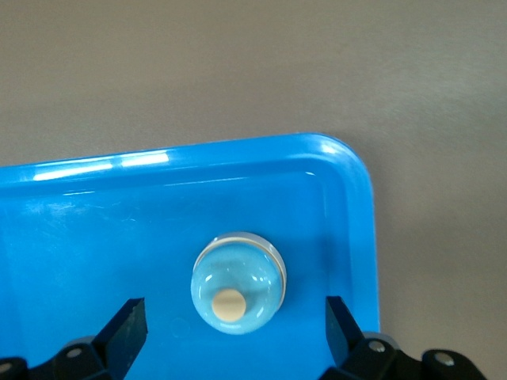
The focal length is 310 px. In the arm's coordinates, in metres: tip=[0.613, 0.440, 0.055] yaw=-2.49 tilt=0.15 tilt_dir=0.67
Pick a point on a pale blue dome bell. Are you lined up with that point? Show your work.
Pale blue dome bell: at (240, 273)
Going straight down, the gripper lands at: (239, 293)
Gap right in the picture ~ -0.001 m
Gap up in the picture ~ 0.009 m
Picture right, in the arm's axes = (cos(yaw), sin(yaw)) = (cos(-2.49), sin(-2.49)) = (-0.795, -0.606)
Picture up, in the arm's axes = (-sin(yaw), cos(yaw)) = (0.606, -0.795)
Move = gap right * picture right + gap up * picture up = -0.001 * (-0.795, -0.606) + 0.009 * (0.606, -0.795) = (0.006, -0.007) m
New position = tip + move = (0.613, 0.440) + (0.006, -0.007) = (0.619, 0.433) m
Length of the move = sqrt(0.006**2 + (-0.007)**2) = 0.009 m
Lined up (within 0.02 m)? 0.009 < 0.02, so yes
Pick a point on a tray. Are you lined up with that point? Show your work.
Tray: at (101, 231)
Going straight down, the gripper lands at: (239, 293)
Gap right in the picture ~ -0.112 m
Gap up in the picture ~ 0.024 m
Picture right, in the arm's axes = (cos(yaw), sin(yaw)) = (cos(-2.49), sin(-2.49)) = (-0.795, -0.606)
Picture up, in the arm's axes = (-sin(yaw), cos(yaw)) = (0.606, -0.795)
Move = gap right * picture right + gap up * picture up = -0.112 * (-0.795, -0.606) + 0.024 * (0.606, -0.795) = (0.104, 0.049) m
New position = tip + move = (0.613, 0.440) + (0.104, 0.049) = (0.717, 0.489) m
Length of the move = sqrt(0.104**2 + 0.049**2) = 0.115 m
Lined up (within 0.02 m)? 0.115 >= 0.02, so no
